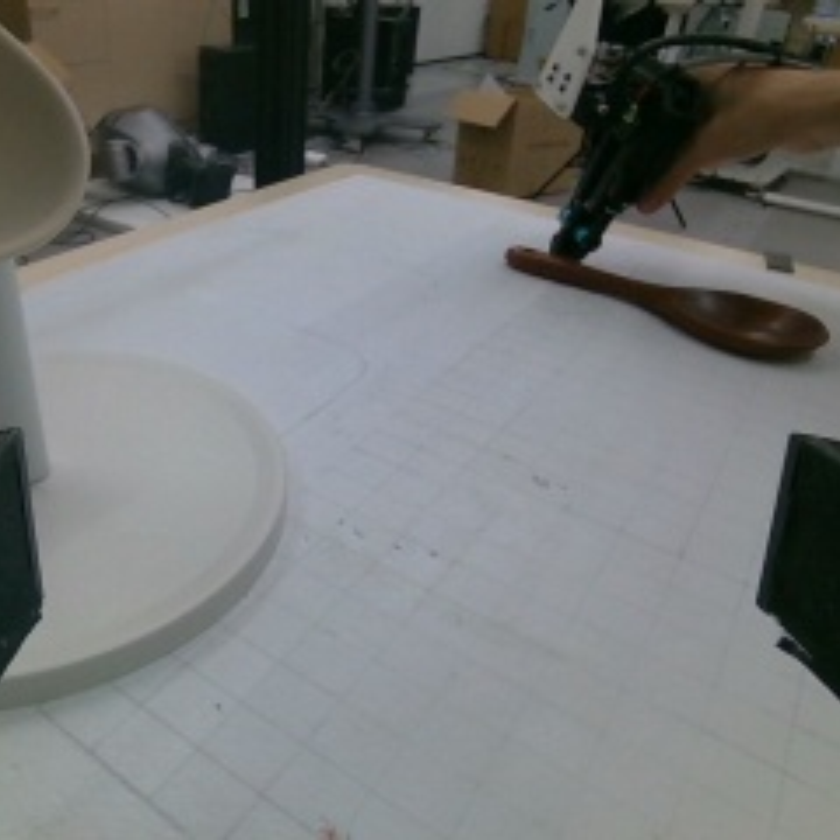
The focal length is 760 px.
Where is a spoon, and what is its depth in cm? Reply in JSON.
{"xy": [757, 327], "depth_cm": 47.0}
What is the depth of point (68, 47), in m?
2.792
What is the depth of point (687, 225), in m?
2.785
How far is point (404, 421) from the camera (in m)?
0.372
